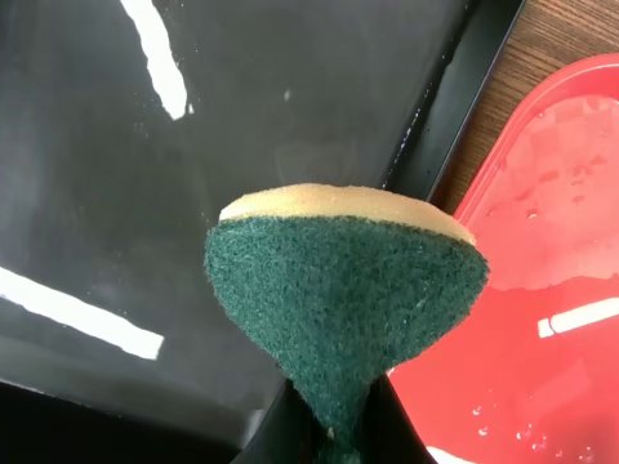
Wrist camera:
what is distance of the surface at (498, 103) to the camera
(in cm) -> 17.3
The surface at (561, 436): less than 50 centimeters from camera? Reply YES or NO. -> YES
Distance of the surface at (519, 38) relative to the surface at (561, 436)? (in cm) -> 20.4
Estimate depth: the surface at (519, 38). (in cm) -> 16.7
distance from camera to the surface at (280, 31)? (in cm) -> 16.3
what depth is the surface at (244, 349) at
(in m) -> 0.198
